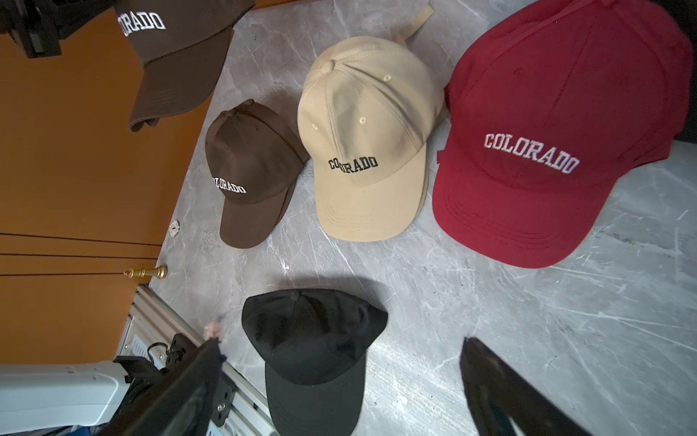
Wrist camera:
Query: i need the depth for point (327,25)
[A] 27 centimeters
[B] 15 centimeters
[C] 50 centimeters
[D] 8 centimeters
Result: [C]
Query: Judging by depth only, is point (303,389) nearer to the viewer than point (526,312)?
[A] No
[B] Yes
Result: [A]
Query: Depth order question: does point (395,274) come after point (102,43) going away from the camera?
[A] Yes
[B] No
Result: [B]
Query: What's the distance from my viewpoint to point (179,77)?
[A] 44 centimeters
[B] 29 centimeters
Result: [B]
